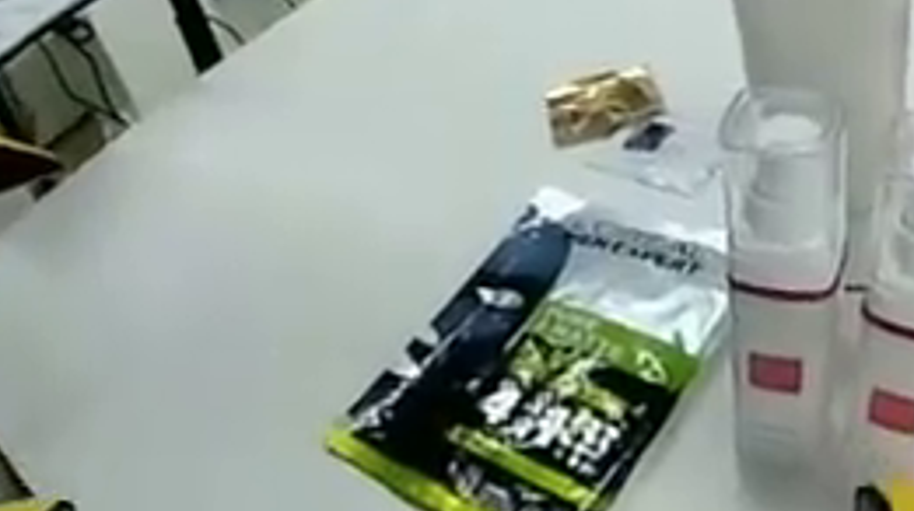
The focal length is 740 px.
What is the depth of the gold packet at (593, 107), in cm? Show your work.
Real size ≈ 6.7 cm
Edge pixels: (546, 117), (660, 94)
Apparent size = √((660 − 546)² + (117 − 94)²) = 116 px
Depth = focal length × real size ÷ apparent size = 740 × 6.7 ÷ 116 = 42.7 cm
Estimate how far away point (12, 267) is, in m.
0.48
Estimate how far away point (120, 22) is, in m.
1.97
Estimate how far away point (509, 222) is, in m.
0.36
